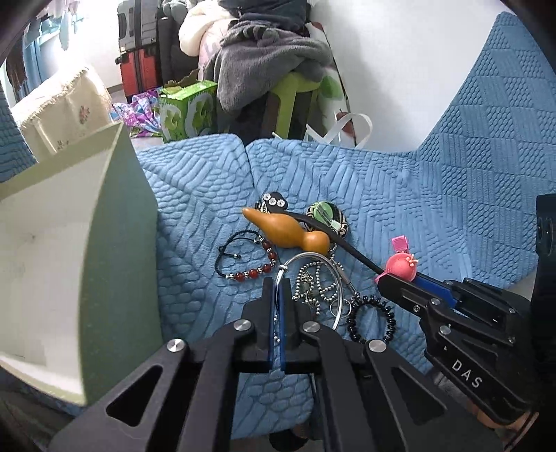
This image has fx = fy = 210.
[INFO] the blue quilted cover at 400,195–the open green box at 115,226 distance: 0.36 metres.
[INFO] viewer distance to the brown gourd at 288,231: 0.19 metres.
[INFO] closer: the blue quilted cover at 400,195 or the open green box at 115,226: The open green box.
[INFO] extra depth of the surface at 122,196 over the surface at 111,281: 0.03 metres.
